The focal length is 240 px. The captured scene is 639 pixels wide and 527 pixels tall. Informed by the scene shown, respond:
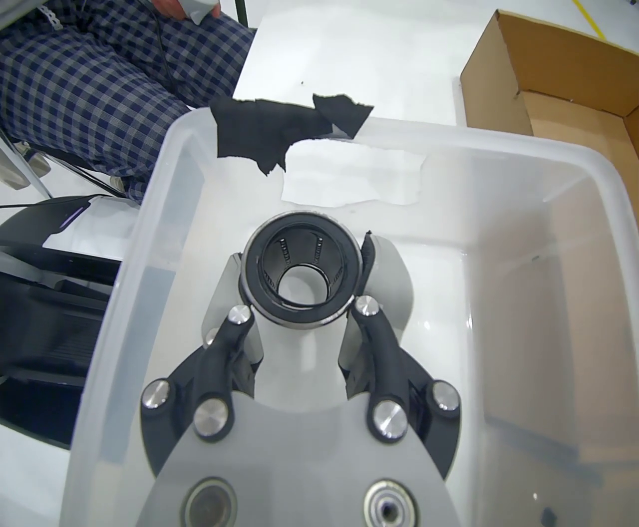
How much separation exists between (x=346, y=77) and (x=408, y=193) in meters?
0.152

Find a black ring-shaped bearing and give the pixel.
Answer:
[301,279]

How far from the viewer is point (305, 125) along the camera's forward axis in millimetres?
100

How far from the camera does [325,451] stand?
0.052 meters

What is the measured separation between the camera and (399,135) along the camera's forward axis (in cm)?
9.8

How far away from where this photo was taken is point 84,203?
479 mm

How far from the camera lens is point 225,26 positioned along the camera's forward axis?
36.7 centimetres

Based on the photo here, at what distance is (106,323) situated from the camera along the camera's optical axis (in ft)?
0.247

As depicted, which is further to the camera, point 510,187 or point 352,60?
point 352,60

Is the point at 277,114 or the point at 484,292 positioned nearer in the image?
the point at 277,114

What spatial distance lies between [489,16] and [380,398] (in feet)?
1.575

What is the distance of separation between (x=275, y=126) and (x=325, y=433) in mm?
111

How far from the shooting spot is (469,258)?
17.6 cm

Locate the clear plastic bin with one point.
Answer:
(499, 143)

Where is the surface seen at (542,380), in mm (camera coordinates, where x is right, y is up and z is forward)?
(117, -62, 107)

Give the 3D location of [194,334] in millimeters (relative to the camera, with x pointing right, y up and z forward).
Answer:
(-79, -55, 166)

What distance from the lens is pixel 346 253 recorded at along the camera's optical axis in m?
0.107

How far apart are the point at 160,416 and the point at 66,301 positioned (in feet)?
1.883

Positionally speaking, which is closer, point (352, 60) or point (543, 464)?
point (543, 464)
